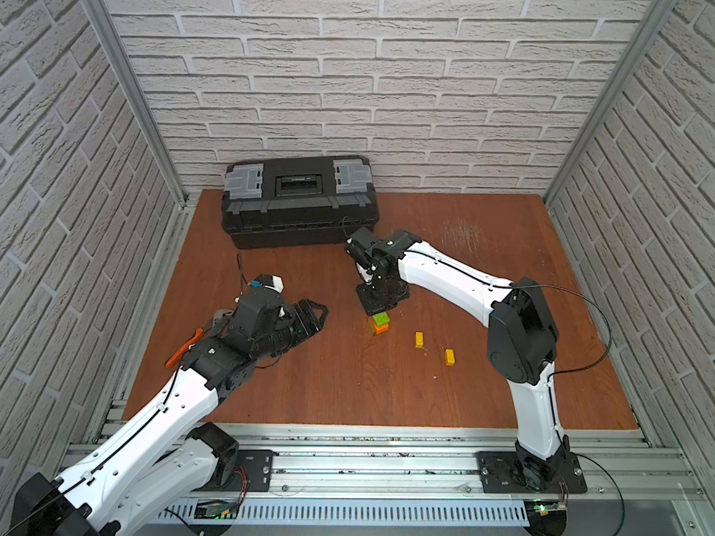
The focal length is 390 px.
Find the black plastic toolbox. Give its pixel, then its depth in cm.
(316, 199), 98.3 cm
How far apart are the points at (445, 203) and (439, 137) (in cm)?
22.5
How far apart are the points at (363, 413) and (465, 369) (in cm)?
26.0
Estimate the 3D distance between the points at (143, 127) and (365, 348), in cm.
81.8
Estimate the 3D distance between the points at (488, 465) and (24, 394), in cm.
85.0
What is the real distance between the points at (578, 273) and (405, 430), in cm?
69.5
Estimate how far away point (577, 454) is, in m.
0.776
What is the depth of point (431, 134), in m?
1.094
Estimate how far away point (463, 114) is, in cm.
104.8
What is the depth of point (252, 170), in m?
1.036
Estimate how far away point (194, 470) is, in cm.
59.6
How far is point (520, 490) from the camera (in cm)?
73.7
